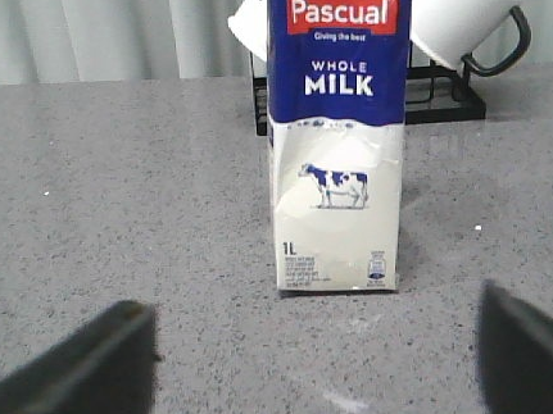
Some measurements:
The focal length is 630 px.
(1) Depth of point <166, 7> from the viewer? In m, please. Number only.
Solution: 0.744
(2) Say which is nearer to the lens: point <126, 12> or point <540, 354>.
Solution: point <540, 354>
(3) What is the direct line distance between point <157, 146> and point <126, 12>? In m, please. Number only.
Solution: 0.222
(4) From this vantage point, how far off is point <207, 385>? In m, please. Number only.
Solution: 0.336
